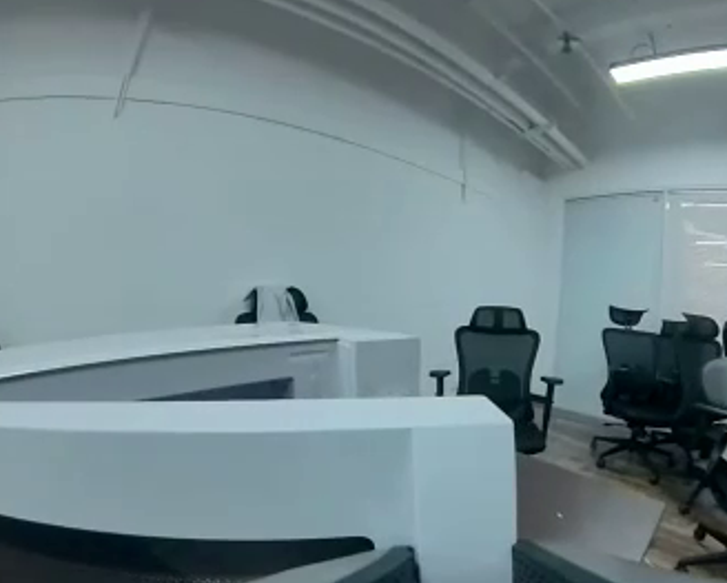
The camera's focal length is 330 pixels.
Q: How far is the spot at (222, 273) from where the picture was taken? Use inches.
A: 73 in.
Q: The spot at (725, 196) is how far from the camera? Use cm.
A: 190 cm.
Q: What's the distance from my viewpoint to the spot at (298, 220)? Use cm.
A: 208 cm.
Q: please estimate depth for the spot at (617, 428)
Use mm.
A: 2299 mm.
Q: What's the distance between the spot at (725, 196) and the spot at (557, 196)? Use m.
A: 1.71 m.
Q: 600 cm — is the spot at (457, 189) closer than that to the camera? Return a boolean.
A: True
